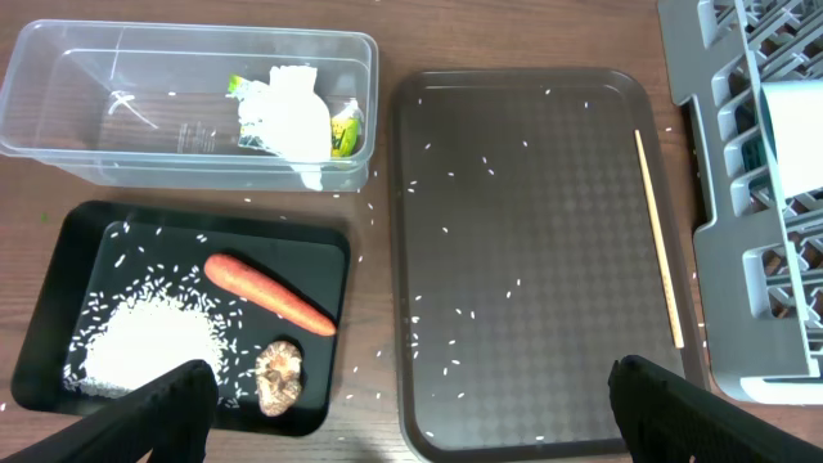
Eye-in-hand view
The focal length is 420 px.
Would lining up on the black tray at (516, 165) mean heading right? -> yes
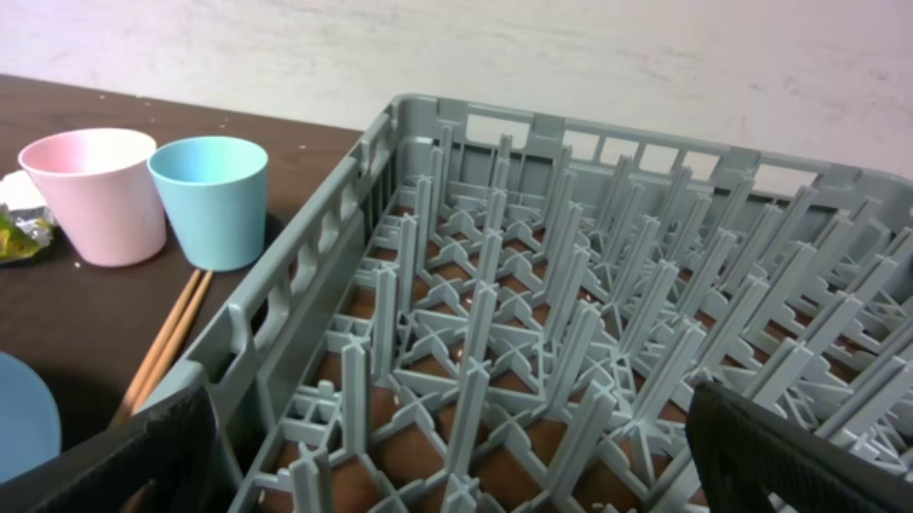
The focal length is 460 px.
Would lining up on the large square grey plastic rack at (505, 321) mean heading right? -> yes
